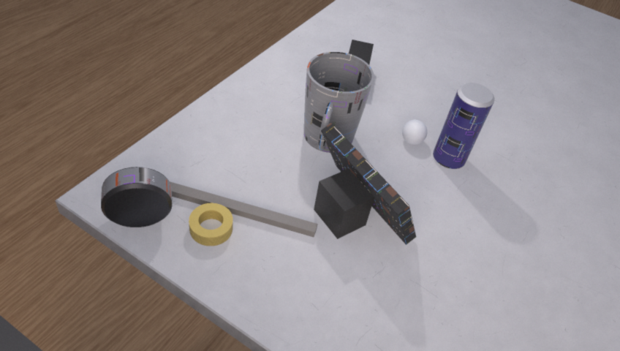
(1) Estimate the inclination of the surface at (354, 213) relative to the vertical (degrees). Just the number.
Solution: 0
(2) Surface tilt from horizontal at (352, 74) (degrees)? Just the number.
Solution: 87
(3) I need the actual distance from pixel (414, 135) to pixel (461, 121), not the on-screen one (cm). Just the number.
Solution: 9.2
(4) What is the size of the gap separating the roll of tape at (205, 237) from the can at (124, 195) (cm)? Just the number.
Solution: 2.5
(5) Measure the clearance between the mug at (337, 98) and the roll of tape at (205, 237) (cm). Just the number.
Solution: 16.1
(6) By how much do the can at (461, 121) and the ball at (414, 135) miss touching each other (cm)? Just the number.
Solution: 1.9
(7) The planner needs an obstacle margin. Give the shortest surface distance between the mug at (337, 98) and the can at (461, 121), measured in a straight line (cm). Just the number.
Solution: 11.9
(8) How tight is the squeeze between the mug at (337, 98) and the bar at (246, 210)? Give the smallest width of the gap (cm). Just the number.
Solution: 11.4
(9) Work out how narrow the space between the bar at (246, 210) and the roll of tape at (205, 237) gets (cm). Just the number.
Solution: 0.5
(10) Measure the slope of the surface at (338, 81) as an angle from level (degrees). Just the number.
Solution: 86
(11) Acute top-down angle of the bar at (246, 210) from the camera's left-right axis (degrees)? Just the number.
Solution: 15
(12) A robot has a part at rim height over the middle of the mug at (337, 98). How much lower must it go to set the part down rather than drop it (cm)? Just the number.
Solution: 11.7
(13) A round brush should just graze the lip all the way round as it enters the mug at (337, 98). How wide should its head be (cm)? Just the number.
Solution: 9.1
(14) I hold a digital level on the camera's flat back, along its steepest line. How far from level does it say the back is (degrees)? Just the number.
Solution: 43
